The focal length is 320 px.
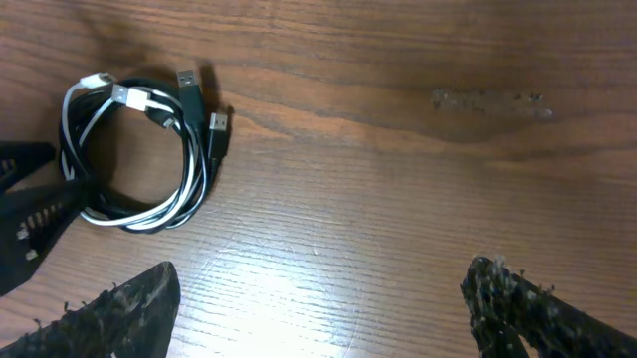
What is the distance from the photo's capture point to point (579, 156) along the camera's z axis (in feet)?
0.730

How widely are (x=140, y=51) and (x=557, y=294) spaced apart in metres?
0.362

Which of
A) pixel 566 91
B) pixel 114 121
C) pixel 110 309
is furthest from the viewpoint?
pixel 114 121

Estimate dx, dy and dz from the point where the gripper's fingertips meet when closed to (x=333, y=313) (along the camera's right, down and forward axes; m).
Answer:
(0.014, 0.067, 0.146)

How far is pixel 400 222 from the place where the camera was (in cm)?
23.6

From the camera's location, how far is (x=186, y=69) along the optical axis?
0.254 metres

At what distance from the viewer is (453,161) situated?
0.232 m

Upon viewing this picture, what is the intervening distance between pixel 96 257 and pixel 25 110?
138 millimetres

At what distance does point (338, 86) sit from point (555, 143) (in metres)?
0.158

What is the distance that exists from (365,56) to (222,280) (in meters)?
0.203

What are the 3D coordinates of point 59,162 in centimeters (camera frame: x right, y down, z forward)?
(-20.4, -1.2, 25.4)

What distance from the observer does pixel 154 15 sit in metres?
0.258

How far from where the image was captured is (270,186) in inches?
9.70

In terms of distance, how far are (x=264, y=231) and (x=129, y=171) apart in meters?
0.120

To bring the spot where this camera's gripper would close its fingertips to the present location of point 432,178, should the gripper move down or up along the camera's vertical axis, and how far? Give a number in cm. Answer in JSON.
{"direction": "up", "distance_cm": 3.4}

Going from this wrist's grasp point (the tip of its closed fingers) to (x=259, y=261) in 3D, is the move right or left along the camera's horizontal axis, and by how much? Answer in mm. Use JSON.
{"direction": "left", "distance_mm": 43}

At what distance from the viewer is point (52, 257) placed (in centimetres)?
26.6

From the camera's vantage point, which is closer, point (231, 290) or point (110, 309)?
point (110, 309)

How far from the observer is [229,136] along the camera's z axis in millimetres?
250

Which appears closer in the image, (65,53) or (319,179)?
(319,179)

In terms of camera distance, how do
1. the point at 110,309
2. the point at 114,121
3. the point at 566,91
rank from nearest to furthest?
the point at 110,309 < the point at 566,91 < the point at 114,121

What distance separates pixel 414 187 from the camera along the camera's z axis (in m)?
0.235

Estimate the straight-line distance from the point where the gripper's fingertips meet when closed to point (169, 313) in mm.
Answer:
42

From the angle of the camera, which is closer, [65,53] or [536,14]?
[536,14]

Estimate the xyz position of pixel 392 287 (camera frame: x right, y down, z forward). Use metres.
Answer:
(0.057, 0.081, 0.236)

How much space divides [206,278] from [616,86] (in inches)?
12.85

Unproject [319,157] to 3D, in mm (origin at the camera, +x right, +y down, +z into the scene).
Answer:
(3, -15, 242)
